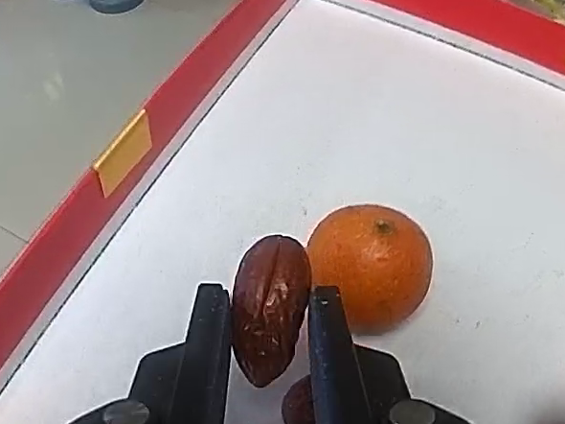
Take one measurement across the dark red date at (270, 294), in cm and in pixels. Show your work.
Physical size ≈ 3.3 cm
Opposite edges: (250, 382), (284, 236)
Size in pixels = sqrt((284 - 250)^2 + (382 - 236)^2) = 150 px
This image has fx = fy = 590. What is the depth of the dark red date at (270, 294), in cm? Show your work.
Distance = focal length * physical size / size in pixels = 590 * 3.3 / 150 = 13.0 cm
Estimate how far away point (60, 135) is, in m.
1.288
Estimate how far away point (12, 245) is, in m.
1.091
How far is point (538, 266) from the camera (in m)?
0.173
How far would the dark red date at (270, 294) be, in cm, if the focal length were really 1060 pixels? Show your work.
Distance = focal length * physical size / size in pixels = 1060 * 3.3 / 150 = 23.3 cm
